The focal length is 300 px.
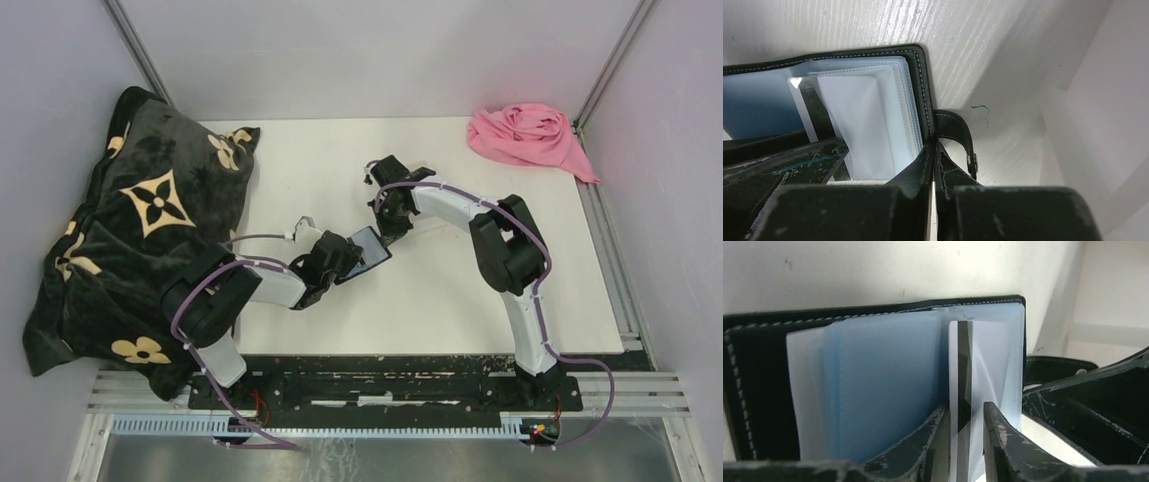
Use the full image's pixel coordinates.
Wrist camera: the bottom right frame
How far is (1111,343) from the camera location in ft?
0.673

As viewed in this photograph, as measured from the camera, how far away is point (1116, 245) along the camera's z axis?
21.1 cm

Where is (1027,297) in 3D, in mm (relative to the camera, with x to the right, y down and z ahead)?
(60, -42, 191)

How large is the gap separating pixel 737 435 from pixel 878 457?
4.6cm

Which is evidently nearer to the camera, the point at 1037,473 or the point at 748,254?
the point at 1037,473

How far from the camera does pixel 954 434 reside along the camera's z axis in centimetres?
14.0

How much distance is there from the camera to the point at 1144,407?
134mm

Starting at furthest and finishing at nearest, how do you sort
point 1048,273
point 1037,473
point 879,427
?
point 1048,273, point 879,427, point 1037,473

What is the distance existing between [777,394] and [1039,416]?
14.0 cm

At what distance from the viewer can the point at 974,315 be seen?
0.492ft

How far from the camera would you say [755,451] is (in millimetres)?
100

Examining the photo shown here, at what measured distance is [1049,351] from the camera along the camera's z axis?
0.723ft

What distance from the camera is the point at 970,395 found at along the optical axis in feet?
0.478

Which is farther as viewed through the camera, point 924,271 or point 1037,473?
point 924,271

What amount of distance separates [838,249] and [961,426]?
9.1cm

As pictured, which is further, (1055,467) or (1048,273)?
(1048,273)

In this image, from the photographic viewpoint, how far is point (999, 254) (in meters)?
0.166

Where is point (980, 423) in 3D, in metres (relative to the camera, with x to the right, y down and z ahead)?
(0.024, 0.033, 0.155)

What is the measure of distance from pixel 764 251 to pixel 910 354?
5.7cm

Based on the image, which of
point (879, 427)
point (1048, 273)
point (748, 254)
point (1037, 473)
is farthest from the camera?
point (1048, 273)

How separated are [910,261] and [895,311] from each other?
22 millimetres

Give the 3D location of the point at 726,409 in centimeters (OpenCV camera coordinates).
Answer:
(-6.2, 1.4, 9.5)
